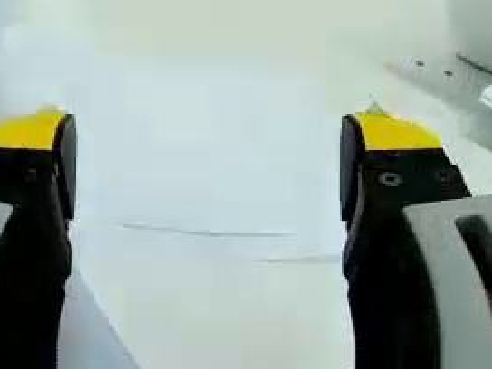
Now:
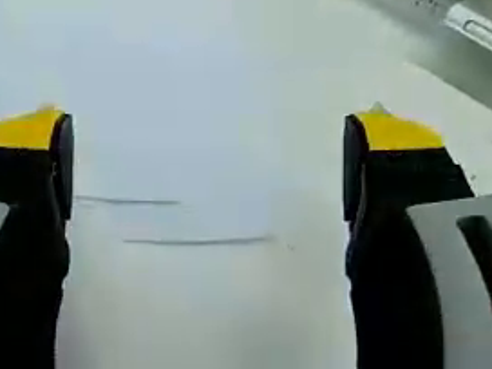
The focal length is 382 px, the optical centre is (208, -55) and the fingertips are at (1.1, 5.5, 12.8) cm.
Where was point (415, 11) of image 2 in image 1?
[460, 94]
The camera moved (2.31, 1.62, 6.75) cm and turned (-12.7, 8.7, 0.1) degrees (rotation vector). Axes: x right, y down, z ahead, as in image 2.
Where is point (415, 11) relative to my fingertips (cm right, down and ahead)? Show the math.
Match in image 1: (460, 94)
Lens distortion: too large to triangulate
Depth by eye ≈ 25.7 cm
Right of the camera ≈ 15.8 cm
Down from the camera ≈ 5.0 cm
From the fingertips = (right, down, depth) - fingertips = (15.8, 5.0, 25.7) - (1.1, 5.5, 12.8) = (14.7, -0.5, 12.9) cm
Is that point where the fingertips would close? no
